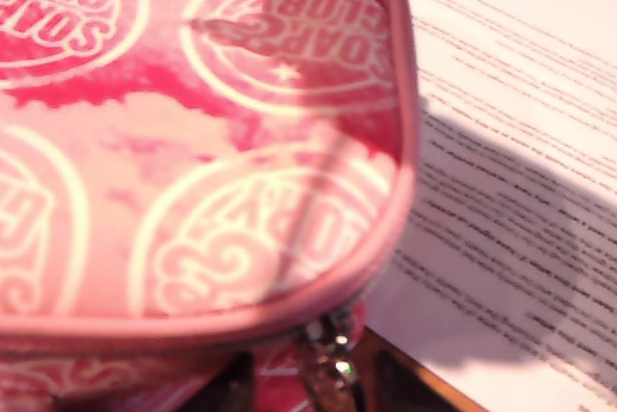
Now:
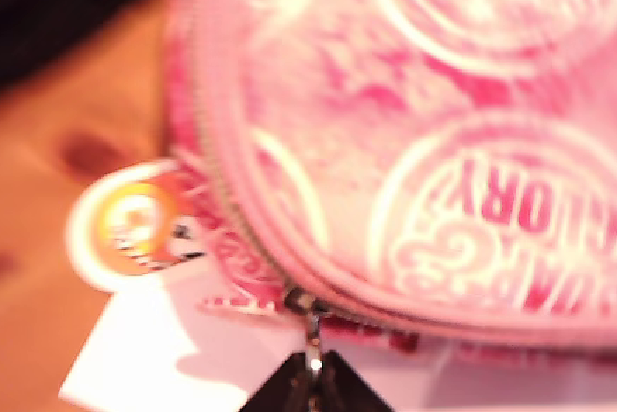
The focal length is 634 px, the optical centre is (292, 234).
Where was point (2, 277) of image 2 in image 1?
out of view
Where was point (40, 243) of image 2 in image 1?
out of view
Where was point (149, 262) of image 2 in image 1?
out of view
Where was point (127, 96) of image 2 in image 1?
out of view
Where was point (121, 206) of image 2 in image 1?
out of view
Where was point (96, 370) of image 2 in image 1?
out of view
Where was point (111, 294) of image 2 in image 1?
out of view
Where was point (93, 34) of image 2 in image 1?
out of view
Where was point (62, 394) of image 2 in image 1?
out of view
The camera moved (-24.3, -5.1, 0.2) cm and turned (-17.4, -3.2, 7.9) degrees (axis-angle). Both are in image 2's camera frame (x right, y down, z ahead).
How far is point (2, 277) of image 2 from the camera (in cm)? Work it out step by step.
In image 1: out of view, so can't triangulate
Depth ≈ 21.3 cm
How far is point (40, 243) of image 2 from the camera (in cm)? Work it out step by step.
In image 1: out of view, so can't triangulate
Depth ≈ 21.7 cm
